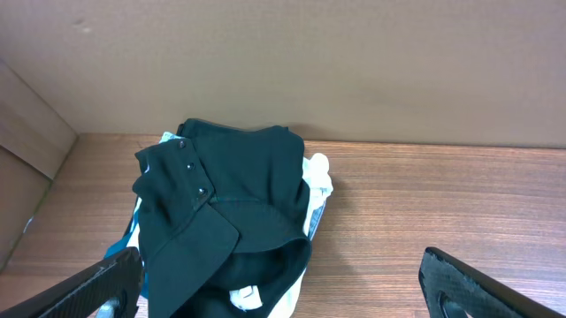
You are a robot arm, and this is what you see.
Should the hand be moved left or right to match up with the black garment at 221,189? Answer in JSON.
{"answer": "left"}
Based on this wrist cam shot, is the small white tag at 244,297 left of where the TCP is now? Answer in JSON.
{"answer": true}
